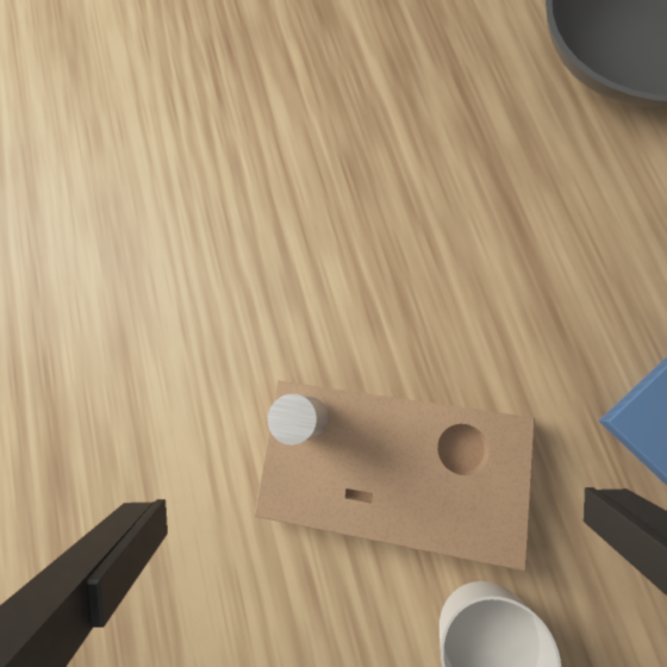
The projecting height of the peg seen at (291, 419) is 3.3 cm.
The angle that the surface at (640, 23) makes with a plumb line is 90 degrees.
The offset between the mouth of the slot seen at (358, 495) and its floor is 0.5 cm.
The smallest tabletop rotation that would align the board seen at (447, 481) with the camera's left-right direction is 8 degrees.
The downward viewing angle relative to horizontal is 77 degrees.
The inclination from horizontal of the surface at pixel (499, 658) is 0 degrees.
